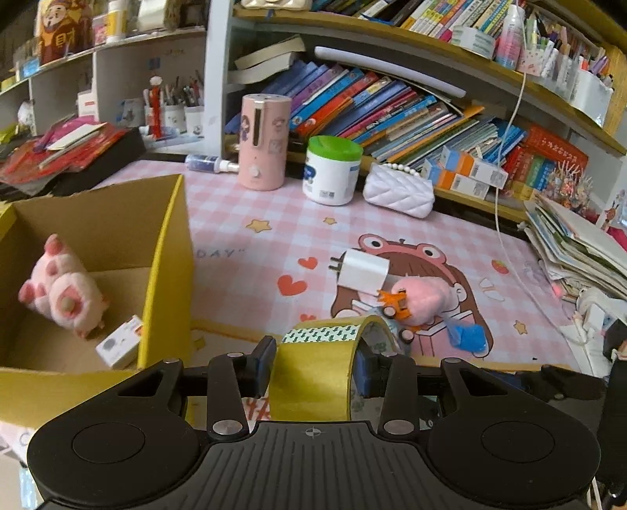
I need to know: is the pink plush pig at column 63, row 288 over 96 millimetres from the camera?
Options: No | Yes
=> Yes
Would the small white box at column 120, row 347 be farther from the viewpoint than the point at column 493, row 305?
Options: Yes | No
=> No
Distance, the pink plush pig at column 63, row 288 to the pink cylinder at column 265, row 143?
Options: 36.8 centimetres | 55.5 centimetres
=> 36.8 centimetres
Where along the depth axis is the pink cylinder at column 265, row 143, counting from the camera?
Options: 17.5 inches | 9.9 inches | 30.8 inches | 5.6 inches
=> 17.5 inches
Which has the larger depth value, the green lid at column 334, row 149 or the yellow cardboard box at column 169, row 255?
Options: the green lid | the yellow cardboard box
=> the green lid
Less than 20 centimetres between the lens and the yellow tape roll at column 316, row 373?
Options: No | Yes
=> Yes
